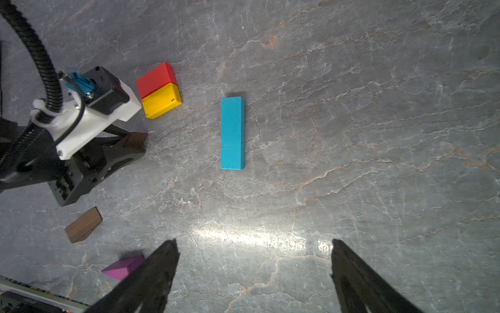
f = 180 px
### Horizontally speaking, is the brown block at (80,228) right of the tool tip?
No.

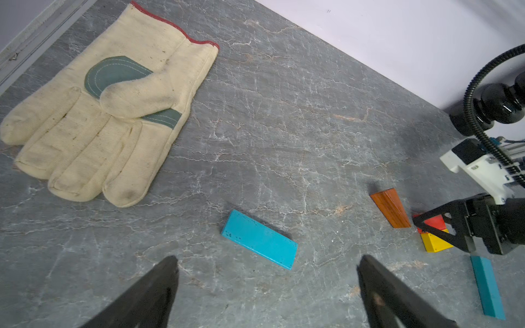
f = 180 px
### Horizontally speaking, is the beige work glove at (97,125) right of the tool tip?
No.

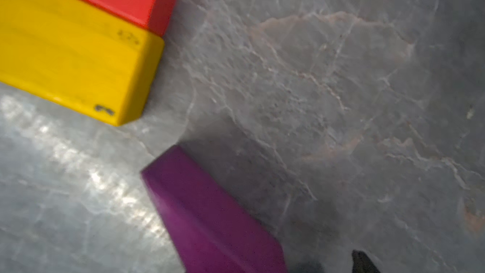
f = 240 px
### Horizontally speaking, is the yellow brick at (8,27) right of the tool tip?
No.

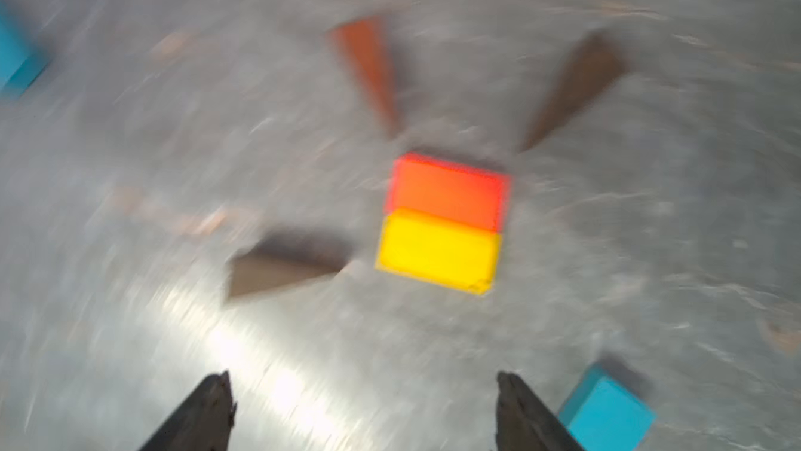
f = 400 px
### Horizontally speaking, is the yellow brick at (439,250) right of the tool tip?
Yes.

